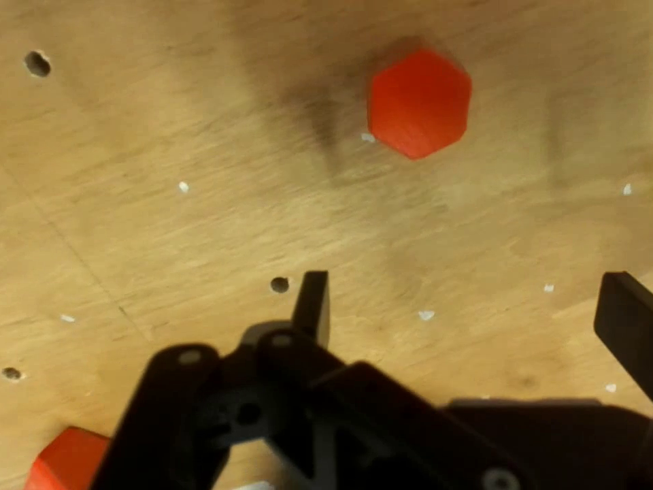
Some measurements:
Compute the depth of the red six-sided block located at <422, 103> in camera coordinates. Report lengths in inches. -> roughly 6.9in
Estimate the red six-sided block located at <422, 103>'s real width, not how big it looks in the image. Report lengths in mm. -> roughly 39mm
